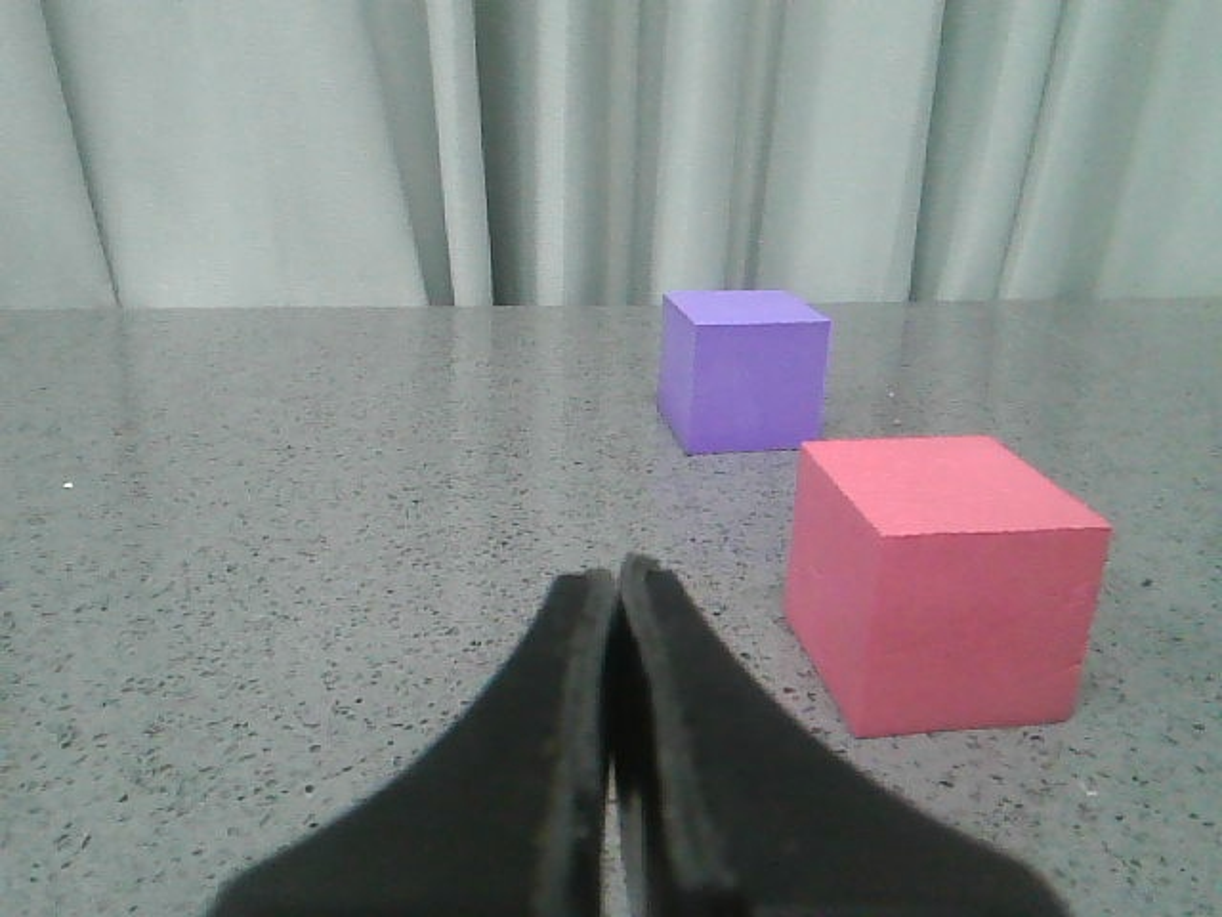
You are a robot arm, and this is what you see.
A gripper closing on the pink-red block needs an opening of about 0.084 metres.
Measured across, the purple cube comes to 0.077 metres.
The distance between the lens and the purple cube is 0.398 metres.
